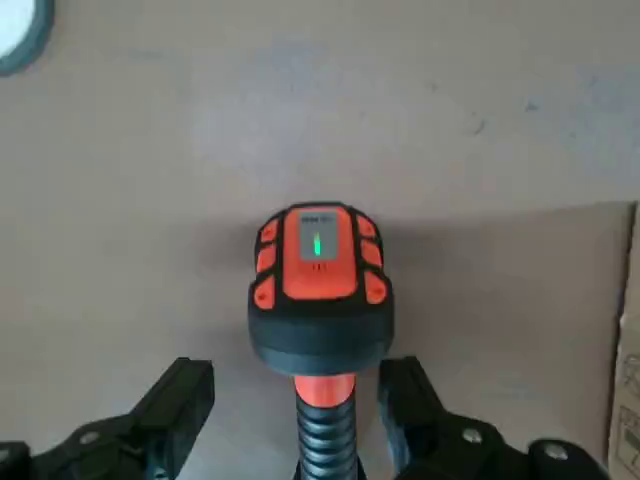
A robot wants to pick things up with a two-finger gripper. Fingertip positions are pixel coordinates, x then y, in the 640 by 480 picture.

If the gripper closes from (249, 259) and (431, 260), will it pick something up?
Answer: No

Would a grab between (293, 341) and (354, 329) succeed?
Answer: No

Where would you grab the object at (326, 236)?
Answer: [[230, 297], [410, 300]]

